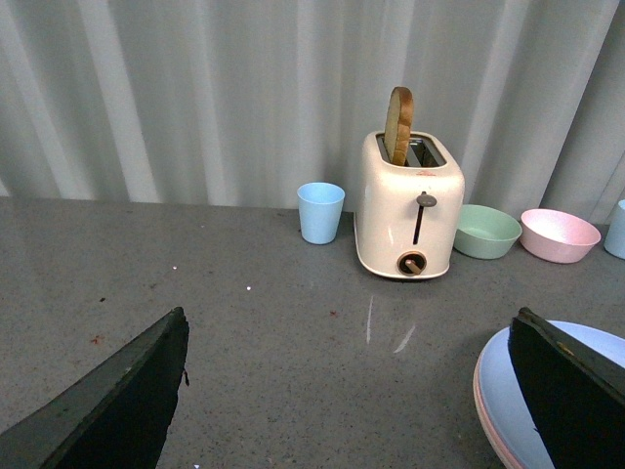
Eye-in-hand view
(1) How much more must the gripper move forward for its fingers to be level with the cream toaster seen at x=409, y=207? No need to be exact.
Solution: 38 centimeters
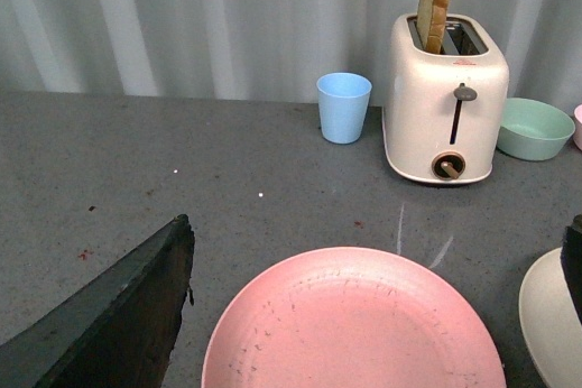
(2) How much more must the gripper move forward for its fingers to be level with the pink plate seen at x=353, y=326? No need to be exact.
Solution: 18 centimeters
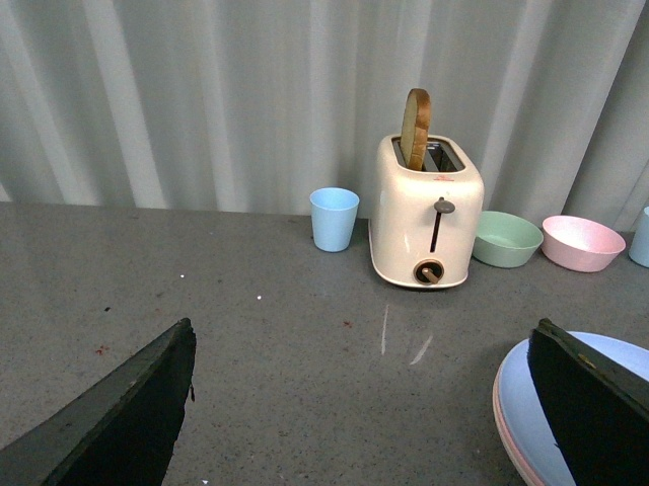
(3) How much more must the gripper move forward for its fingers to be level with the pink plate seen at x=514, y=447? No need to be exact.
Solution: 13 centimeters
